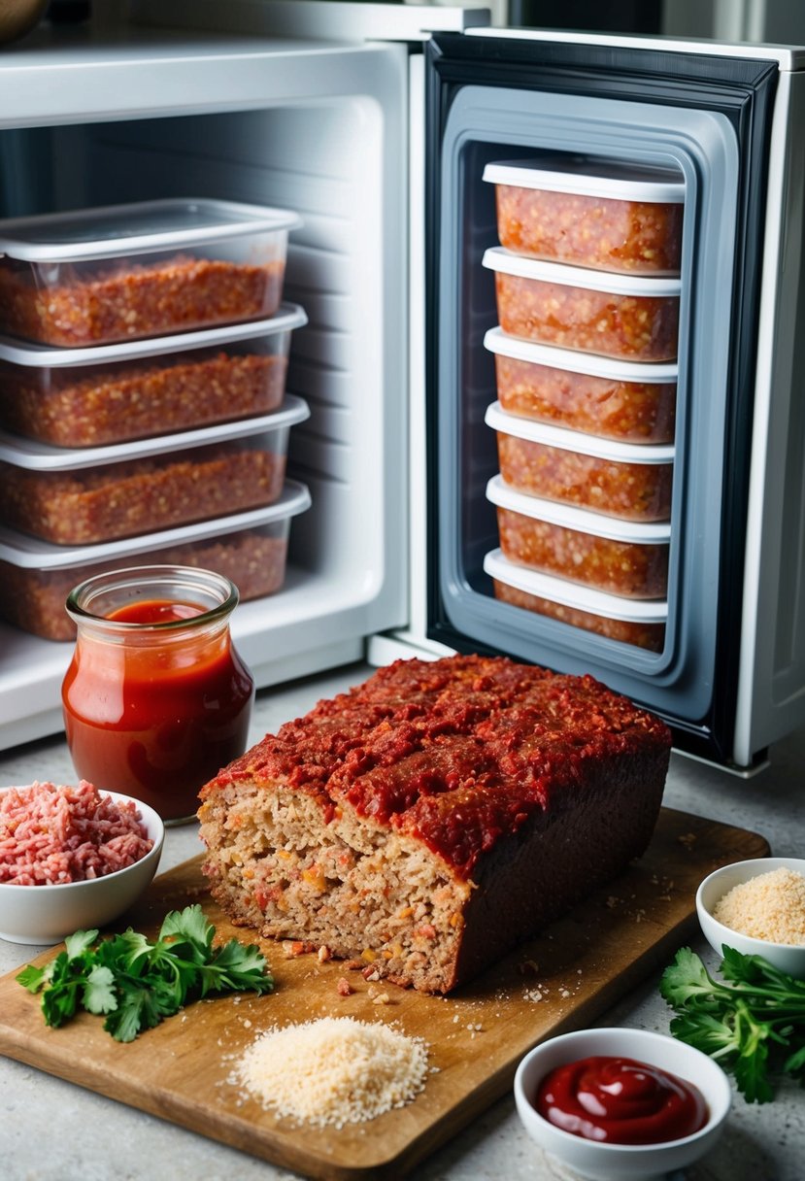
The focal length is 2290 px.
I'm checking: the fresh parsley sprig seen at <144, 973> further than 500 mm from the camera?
Yep

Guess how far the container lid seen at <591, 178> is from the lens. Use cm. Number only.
111.4

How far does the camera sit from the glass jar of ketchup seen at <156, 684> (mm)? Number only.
1109

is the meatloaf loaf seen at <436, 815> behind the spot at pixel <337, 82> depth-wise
Nope

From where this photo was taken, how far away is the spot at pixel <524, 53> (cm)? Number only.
114.6

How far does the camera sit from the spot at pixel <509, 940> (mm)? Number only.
1020

